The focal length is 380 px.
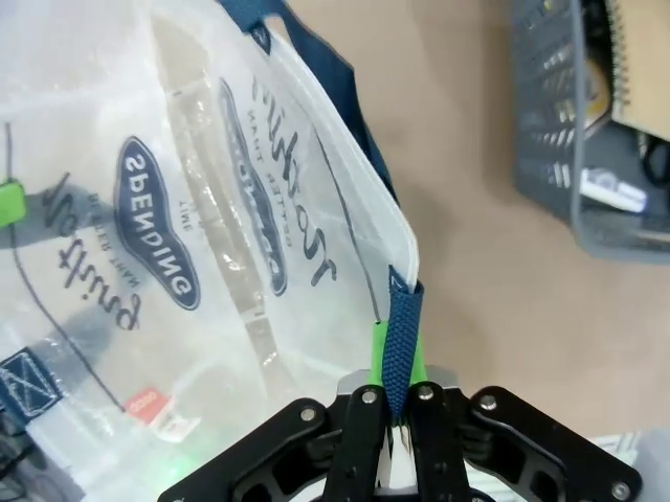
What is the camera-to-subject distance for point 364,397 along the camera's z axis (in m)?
0.10

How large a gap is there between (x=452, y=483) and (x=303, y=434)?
3.9cm

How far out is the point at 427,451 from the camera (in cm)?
7.8

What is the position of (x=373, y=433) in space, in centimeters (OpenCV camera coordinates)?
(1.1, 4.2, 8.6)

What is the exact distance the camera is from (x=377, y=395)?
0.329ft

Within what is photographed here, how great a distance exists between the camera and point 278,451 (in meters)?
0.08

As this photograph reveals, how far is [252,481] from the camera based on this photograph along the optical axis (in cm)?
7.7

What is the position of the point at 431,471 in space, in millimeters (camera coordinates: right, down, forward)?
(22, 44, 71)

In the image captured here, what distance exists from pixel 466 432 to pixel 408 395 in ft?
0.07

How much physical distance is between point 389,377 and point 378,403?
11 mm

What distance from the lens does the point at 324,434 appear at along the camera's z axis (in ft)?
0.30

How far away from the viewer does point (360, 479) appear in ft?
0.23

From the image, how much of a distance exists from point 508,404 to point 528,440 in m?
0.01

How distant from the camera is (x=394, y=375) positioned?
0.347 ft

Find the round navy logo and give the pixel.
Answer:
(159,225)
